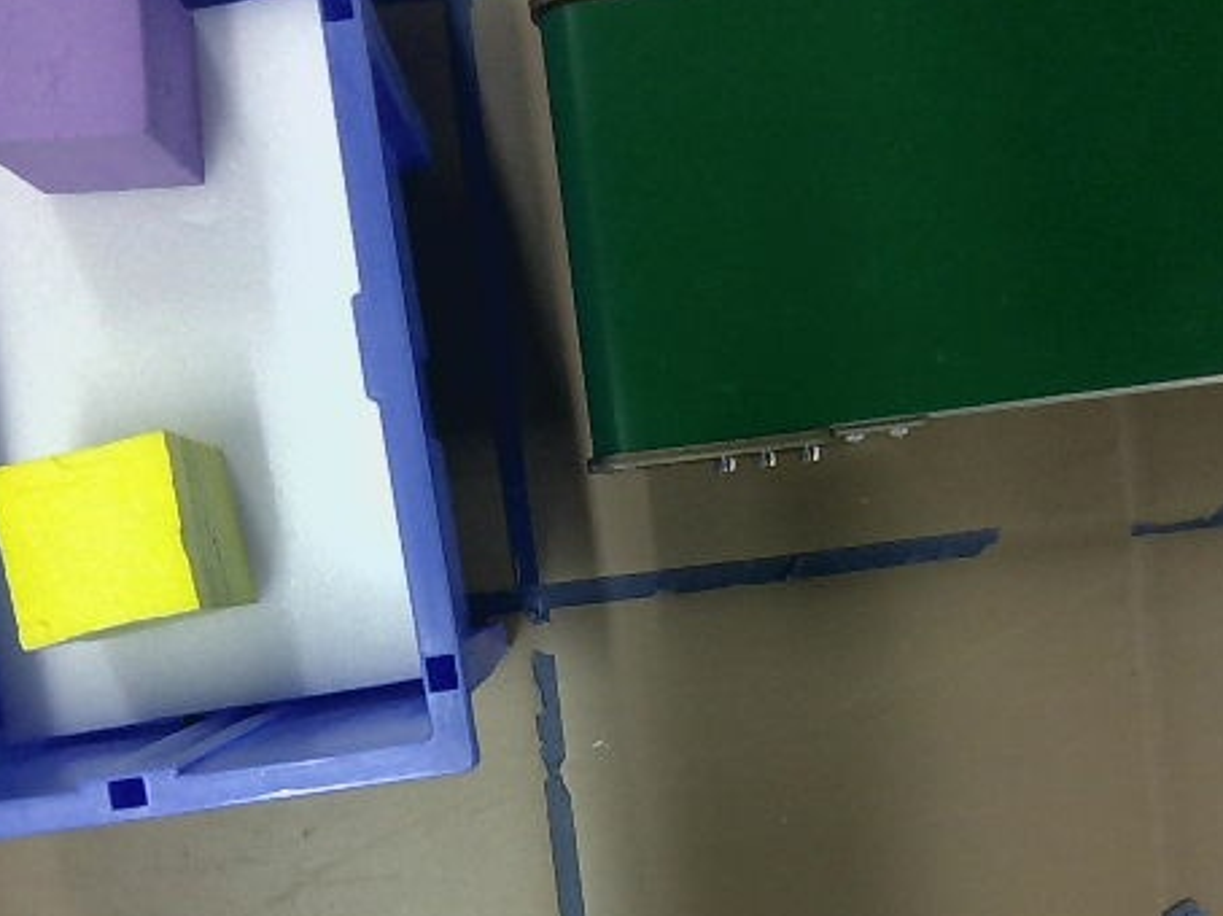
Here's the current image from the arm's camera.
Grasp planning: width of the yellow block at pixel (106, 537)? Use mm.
80 mm
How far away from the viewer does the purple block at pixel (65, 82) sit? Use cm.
39.8 cm
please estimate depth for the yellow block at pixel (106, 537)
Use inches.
15.7 in
